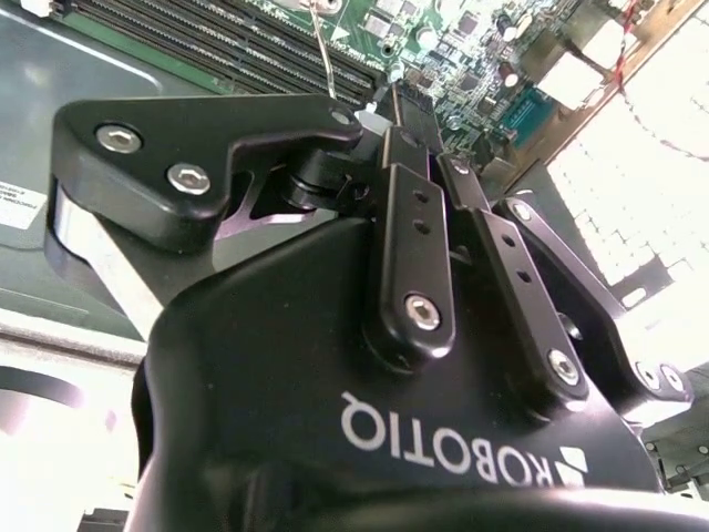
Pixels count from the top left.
(1) Please tell me the depth of the surface at <614, 60> as seen from the camera. A rough figure will do.
Solution: About 0.18 metres
(2) In this picture, how far from the camera is the surface at <613, 145>? A rough figure will do.
Solution: About 0.18 metres
(3) Compare the depth of the surface at <541, 182> and the surface at <18, 295>; which is closer to the camera?
Solution: The surface at <18, 295>
(4) Distance of the surface at <283, 254> from the lens? A rough figure will do.
Solution: About 0.07 metres
(5) What distance separates the surface at <339, 108> from the camera? A rough figure will do.
Solution: About 0.11 metres
(6) distance camera the surface at <546, 120>
A rough figure will do.
Solution: About 0.21 metres
